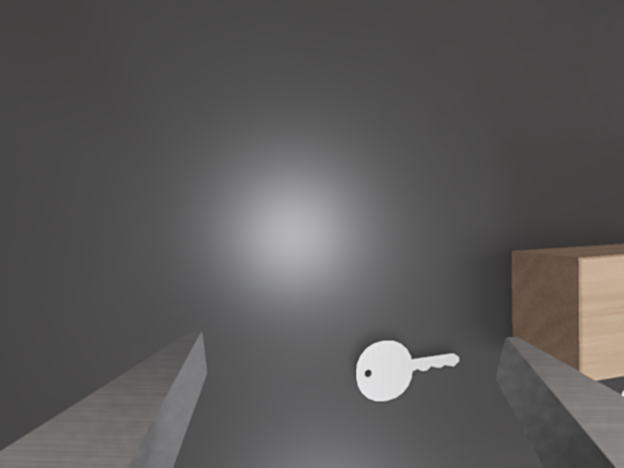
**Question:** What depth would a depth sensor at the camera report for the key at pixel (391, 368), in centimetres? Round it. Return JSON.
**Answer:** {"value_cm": 17}

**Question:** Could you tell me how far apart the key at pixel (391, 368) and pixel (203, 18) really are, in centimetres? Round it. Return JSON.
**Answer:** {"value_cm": 17}

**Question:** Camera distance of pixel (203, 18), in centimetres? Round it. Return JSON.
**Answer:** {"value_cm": 15}

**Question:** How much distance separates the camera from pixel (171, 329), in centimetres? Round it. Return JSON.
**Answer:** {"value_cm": 15}

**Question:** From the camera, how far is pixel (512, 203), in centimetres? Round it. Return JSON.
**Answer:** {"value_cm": 19}

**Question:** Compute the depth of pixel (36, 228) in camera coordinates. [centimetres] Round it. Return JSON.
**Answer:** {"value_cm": 14}

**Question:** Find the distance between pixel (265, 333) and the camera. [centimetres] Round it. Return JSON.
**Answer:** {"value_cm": 16}

